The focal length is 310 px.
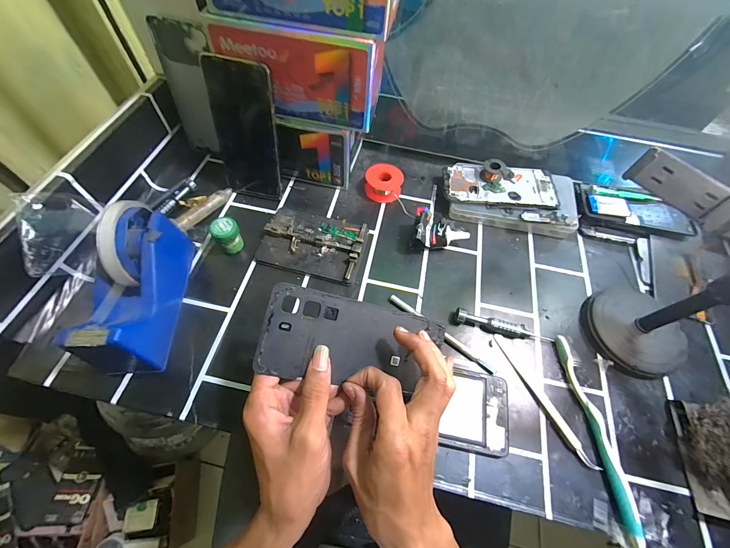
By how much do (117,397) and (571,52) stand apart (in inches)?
23.78

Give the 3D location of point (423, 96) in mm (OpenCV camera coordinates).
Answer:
(81, -244, 425)

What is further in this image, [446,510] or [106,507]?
[106,507]

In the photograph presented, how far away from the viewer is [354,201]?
451mm

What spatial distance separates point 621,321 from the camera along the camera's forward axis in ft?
1.157

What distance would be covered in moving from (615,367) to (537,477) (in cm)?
15.2

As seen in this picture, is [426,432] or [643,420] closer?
[426,432]

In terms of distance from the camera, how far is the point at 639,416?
1.069 ft

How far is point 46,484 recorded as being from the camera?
74.9cm

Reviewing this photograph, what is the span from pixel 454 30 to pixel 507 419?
429 millimetres

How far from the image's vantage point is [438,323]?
0.976 ft

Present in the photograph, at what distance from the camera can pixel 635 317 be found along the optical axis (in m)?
0.353

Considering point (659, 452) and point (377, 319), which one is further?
point (659, 452)

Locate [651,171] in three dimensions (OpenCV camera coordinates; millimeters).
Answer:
(245, -87, 265)

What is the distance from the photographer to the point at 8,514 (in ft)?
2.347

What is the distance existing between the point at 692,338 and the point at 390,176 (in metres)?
0.419

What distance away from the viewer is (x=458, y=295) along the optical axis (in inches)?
15.11

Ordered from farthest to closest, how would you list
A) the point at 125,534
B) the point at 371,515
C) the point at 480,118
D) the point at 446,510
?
1. the point at 125,534
2. the point at 446,510
3. the point at 480,118
4. the point at 371,515

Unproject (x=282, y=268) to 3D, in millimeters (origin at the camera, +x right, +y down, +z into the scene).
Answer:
(-103, -7, 382)

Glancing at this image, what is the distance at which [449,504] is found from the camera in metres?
0.482

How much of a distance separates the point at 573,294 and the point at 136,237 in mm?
502

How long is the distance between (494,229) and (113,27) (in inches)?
31.91

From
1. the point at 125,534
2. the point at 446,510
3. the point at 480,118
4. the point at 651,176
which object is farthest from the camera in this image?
the point at 125,534
